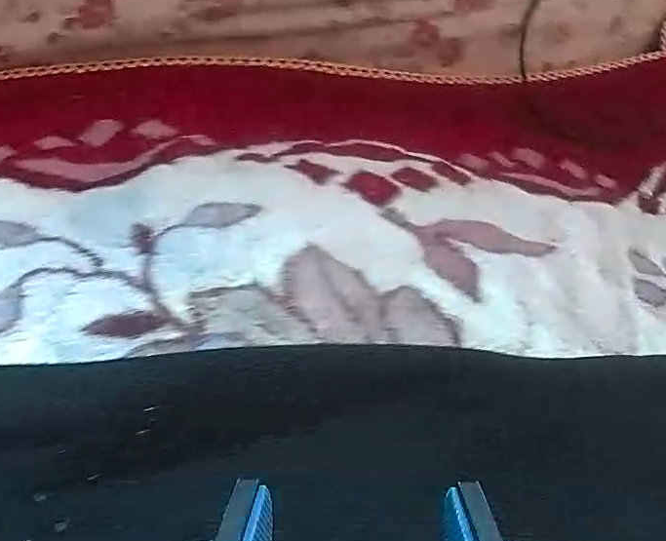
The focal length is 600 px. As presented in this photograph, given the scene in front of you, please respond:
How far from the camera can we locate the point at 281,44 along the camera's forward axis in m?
0.378

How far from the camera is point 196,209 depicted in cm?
24.6

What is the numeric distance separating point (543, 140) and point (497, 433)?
0.985 feet

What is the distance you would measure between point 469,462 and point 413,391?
1.04 inches

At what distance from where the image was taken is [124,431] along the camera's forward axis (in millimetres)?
140

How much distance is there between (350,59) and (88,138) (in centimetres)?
18.9

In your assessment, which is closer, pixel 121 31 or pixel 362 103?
pixel 121 31

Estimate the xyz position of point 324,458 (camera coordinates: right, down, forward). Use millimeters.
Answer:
(-2, 48, 149)

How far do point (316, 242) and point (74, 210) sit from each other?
4.19 inches

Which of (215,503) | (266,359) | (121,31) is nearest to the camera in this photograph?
(215,503)

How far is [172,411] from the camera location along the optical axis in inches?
5.76

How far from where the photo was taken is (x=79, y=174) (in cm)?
26.6

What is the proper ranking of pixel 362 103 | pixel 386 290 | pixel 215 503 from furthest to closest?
pixel 362 103 > pixel 386 290 > pixel 215 503

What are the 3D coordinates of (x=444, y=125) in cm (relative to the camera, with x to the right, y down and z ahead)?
(7.3, -9.9, 39.2)

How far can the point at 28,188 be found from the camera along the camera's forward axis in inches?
9.88

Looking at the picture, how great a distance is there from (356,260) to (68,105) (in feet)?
0.657

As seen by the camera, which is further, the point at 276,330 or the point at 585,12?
the point at 585,12

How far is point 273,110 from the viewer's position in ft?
1.142

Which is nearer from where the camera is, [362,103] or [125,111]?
[125,111]

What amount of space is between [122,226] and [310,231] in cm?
7.8

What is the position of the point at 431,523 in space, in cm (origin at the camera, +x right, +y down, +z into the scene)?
(2.5, 6.4, 14.2)

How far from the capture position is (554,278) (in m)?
0.268

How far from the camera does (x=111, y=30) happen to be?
33.4 cm
